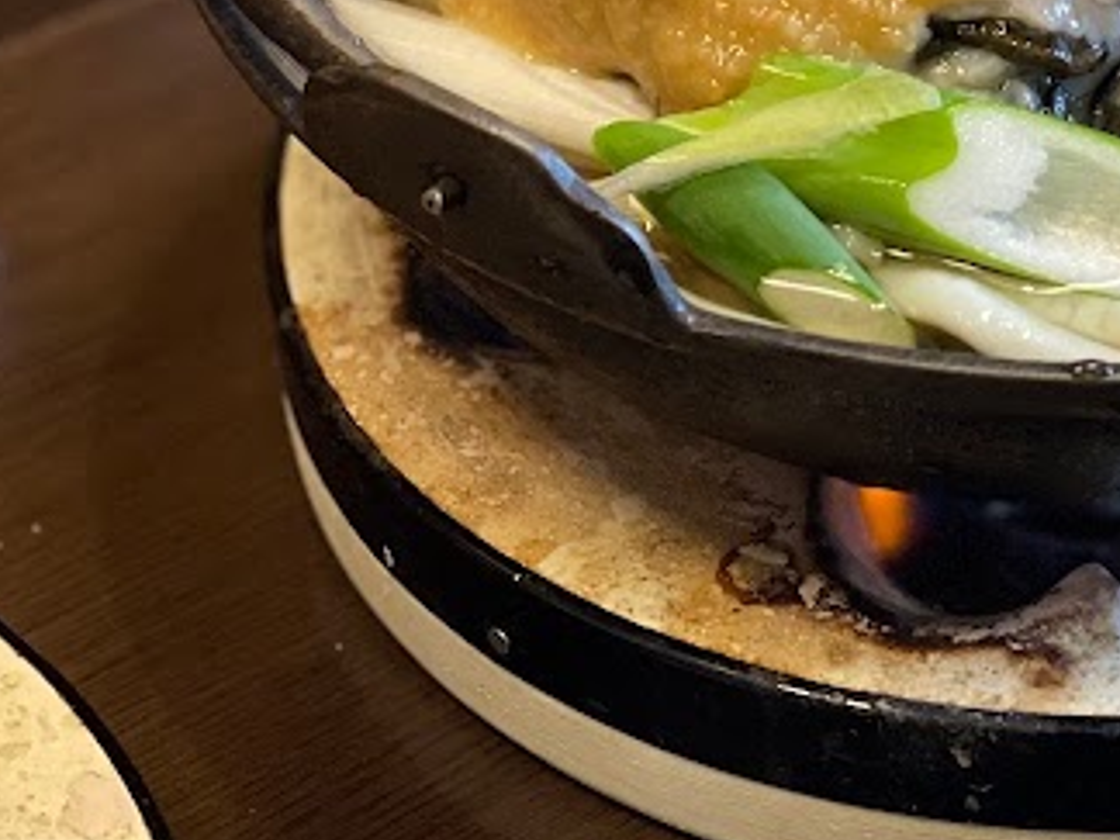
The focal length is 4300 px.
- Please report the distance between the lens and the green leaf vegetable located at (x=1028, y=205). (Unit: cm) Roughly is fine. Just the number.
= 48
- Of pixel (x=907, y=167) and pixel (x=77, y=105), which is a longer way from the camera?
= pixel (x=77, y=105)
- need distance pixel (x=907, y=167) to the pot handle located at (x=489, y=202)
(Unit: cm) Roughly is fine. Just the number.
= 5
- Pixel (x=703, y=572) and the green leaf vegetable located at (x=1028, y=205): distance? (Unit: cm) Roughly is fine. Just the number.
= 6
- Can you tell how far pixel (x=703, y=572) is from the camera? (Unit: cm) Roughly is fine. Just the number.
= 50
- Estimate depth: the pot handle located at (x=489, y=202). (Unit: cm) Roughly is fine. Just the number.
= 45
